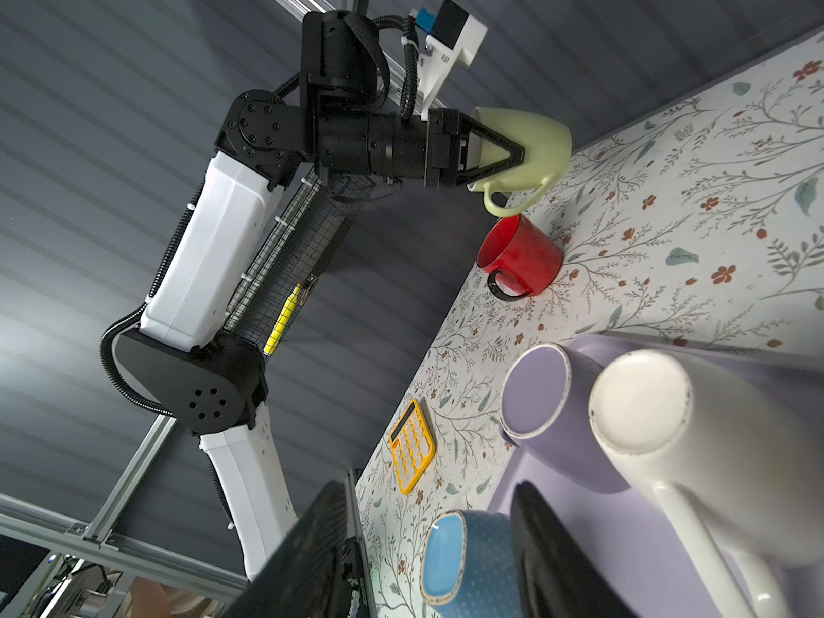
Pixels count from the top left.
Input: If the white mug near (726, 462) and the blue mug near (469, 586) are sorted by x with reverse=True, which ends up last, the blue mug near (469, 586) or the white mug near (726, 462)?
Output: the blue mug
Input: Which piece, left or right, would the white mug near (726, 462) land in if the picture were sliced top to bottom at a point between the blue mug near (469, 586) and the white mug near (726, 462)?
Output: right
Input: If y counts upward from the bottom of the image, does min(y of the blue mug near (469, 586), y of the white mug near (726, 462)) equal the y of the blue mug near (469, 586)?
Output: yes
